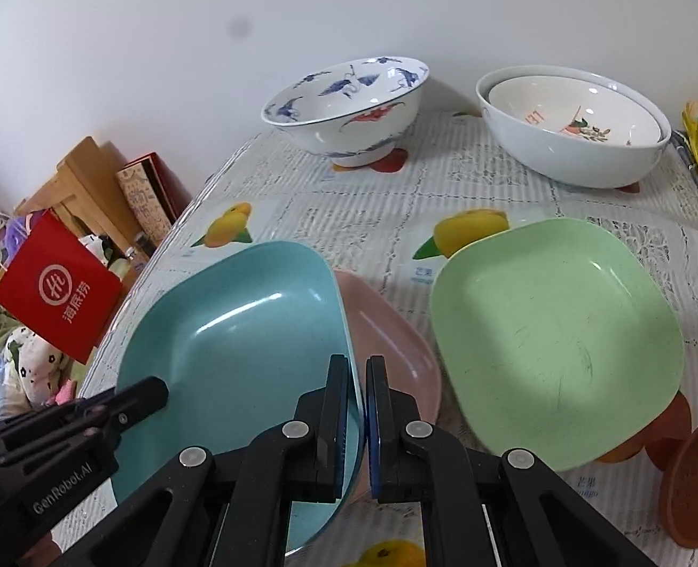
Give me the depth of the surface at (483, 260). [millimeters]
195 mm
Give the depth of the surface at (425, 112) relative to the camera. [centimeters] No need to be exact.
38 cm
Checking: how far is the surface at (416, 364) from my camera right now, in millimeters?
160 mm
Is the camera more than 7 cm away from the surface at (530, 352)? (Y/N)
Y
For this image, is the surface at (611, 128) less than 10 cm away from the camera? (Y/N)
N
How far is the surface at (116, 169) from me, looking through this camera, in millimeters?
633 mm
